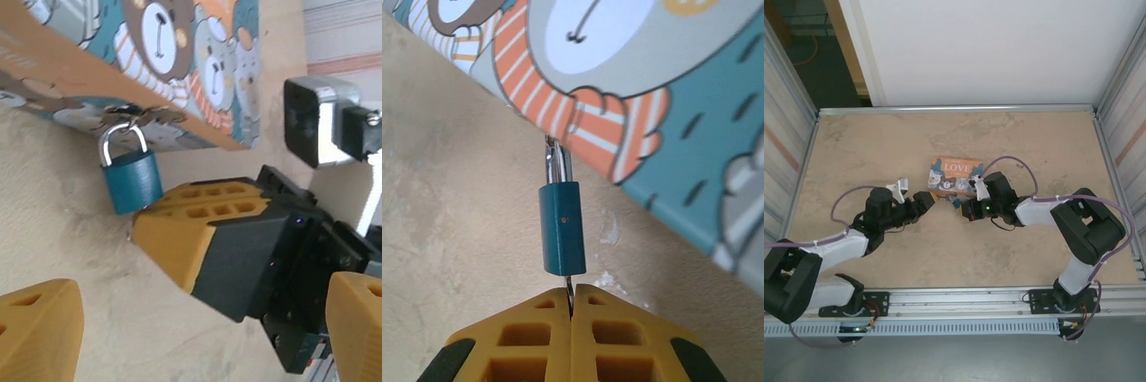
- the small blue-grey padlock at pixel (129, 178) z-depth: 18 cm
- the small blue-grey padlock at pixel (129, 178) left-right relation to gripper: Left
